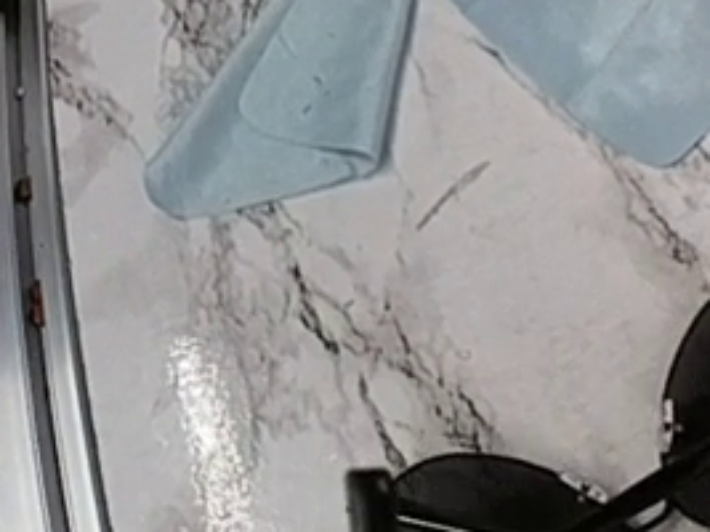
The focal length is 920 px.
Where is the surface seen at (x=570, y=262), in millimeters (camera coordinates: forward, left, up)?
(250, -60, 1)

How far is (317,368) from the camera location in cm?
25.4

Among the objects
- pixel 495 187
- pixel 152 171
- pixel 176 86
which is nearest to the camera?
pixel 495 187

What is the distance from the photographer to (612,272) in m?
0.246

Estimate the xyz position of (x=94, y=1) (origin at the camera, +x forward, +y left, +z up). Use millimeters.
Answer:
(334, 101, 101)

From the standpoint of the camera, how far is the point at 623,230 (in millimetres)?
250

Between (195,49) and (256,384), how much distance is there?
126 mm

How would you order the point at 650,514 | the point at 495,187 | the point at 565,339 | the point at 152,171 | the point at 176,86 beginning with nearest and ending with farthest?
the point at 650,514 → the point at 565,339 → the point at 495,187 → the point at 152,171 → the point at 176,86

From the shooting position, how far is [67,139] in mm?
308

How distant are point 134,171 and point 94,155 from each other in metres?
0.019

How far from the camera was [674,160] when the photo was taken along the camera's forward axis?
0.829 ft

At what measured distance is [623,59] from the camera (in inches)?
10.44

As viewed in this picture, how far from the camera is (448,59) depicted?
0.938ft

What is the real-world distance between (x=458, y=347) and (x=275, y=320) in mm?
54

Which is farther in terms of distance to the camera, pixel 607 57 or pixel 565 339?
pixel 607 57

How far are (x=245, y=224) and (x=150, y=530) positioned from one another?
0.095 meters

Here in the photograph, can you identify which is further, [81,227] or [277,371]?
[81,227]

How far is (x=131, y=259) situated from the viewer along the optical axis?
0.282m

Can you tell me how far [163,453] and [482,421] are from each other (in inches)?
3.54

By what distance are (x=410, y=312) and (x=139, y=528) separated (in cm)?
9.7

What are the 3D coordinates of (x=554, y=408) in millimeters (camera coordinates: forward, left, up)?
(234, -52, -37)

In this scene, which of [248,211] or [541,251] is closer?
[541,251]

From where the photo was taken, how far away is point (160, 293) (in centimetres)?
27.4
